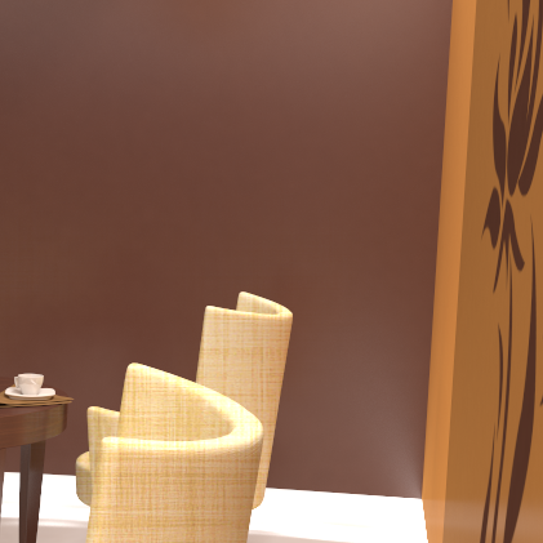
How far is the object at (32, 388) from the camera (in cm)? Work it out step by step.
Endpoints: (4, 393), (55, 393)
Physical span ≈ 16.2 cm
Span in the image = 55 − 4 = 51 px
Focal length ≈ 1140 px
Depth = focal length × physical span / span in the image = 1140 × 16.2 / 51 = 362.1 cm
